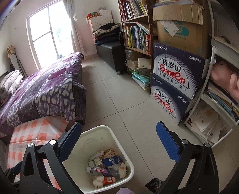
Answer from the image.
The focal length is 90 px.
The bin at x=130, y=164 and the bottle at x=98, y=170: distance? 21.2 centimetres
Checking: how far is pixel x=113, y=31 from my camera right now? 134.5 centimetres
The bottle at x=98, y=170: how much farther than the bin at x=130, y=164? 10.1 centimetres
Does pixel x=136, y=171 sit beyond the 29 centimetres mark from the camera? Yep
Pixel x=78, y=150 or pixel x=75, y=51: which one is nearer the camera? Pixel x=78, y=150
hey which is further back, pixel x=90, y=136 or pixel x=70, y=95 Pixel x=70, y=95
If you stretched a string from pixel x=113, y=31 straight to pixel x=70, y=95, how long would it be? 147.9 centimetres
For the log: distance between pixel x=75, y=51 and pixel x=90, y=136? 222.0 centimetres
